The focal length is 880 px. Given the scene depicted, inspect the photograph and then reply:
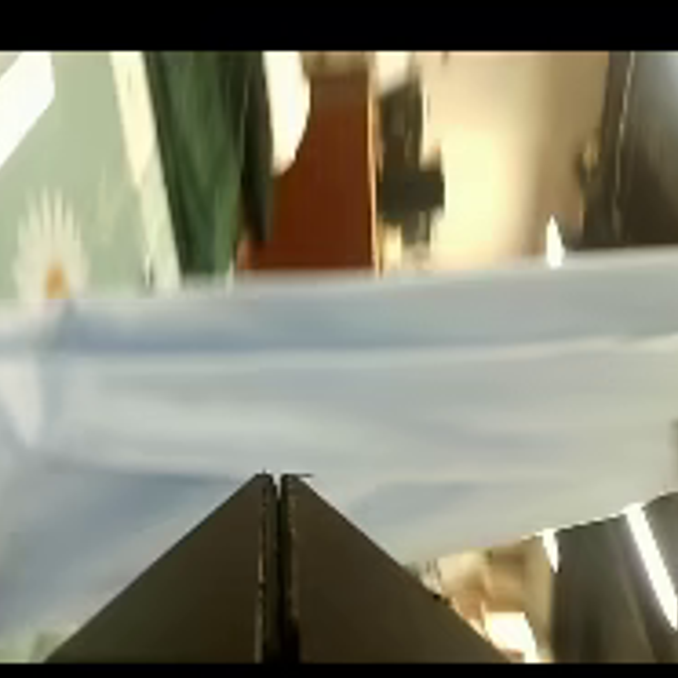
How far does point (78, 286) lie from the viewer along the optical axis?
57.1 cm

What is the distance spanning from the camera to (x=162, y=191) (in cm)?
78.2

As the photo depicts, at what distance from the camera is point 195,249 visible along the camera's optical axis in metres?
0.867

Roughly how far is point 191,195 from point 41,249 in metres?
0.350

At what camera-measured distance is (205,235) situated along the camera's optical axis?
0.887 m

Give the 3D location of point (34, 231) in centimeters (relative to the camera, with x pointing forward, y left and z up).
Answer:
(49.8, 17.5, 6.2)

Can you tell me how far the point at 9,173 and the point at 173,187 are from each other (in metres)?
0.353

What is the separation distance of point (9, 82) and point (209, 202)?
1.411ft

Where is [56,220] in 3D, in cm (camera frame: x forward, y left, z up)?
(53.1, 17.3, 7.3)

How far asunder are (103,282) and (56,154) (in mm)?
116

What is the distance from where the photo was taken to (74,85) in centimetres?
56.0

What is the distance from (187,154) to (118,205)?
7.29 inches

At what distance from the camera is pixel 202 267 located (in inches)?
34.71

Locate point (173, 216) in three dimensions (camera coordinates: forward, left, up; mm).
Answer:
(819, 155, 115)

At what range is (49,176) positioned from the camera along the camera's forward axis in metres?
0.521

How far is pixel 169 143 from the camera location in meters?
0.787

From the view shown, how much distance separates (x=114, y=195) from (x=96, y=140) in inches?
2.05

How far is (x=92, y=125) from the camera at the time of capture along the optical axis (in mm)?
597
